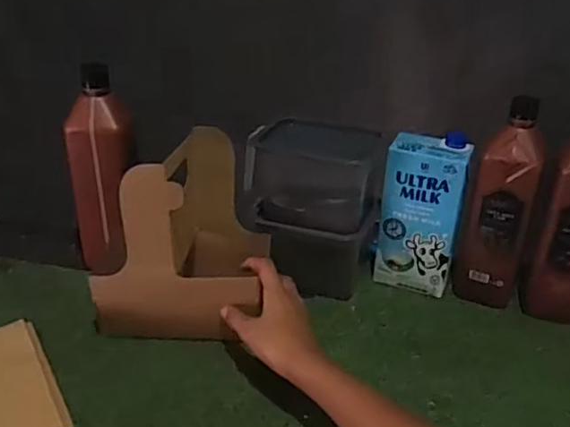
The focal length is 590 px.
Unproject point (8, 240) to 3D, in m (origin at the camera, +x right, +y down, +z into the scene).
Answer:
(-0.918, 0.090, 2.018)

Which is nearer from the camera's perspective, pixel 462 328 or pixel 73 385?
pixel 73 385

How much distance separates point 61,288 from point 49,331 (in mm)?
75

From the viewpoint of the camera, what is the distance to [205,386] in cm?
62.0

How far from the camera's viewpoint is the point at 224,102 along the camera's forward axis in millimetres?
2027

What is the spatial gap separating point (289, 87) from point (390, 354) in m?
1.38

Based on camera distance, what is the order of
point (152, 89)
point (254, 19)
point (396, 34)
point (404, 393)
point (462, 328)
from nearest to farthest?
point (404, 393)
point (462, 328)
point (396, 34)
point (254, 19)
point (152, 89)

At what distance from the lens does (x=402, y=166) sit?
2.268 feet

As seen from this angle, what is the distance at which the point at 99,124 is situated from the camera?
701 mm

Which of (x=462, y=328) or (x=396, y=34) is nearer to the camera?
(x=462, y=328)

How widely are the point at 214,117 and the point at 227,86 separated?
124 millimetres

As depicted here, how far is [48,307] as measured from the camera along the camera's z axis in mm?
722

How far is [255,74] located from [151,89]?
0.39m

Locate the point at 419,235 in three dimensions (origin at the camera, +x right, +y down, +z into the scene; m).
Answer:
(0.168, 0.028, 0.721)

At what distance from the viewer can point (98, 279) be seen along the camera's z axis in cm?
62.7

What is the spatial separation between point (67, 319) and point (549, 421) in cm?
54.3

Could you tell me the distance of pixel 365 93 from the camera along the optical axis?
1793mm

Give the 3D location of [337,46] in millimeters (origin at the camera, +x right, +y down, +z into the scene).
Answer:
(161, -510, 1783)

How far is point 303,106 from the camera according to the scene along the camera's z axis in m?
1.90

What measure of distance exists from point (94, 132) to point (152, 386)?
0.980ft

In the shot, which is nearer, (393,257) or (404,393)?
(404,393)

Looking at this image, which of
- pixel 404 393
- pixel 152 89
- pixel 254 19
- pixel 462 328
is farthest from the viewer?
pixel 152 89

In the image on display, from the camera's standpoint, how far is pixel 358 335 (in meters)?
0.68
